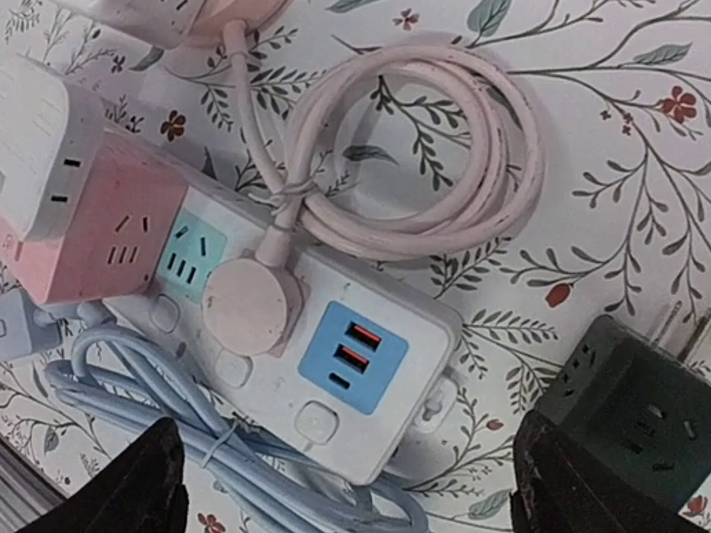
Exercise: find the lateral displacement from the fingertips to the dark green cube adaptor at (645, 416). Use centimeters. right by 8.7 cm
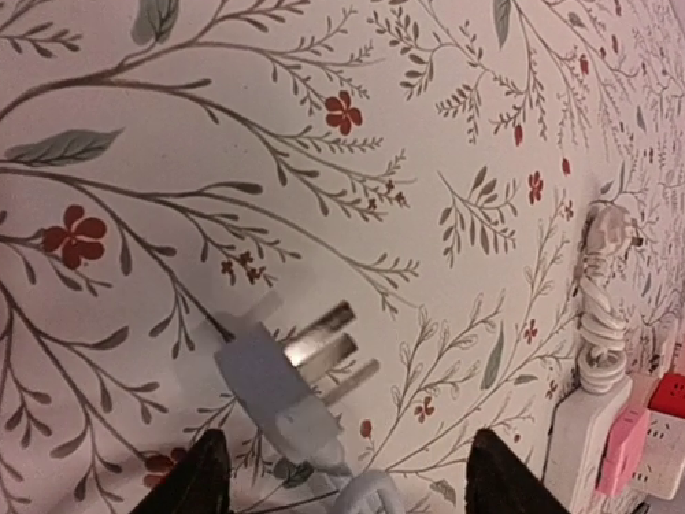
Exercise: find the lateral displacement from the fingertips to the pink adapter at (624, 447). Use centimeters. right by 19.4 cm
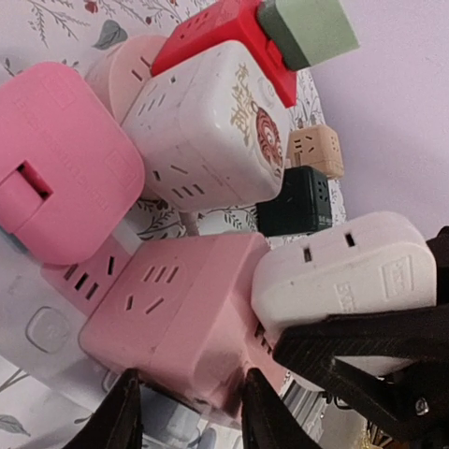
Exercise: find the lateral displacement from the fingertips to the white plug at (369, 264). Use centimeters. right by 4.5 cm
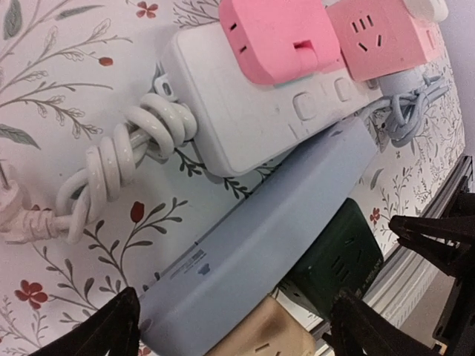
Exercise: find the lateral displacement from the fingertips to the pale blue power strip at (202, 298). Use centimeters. left by 1.4 cm
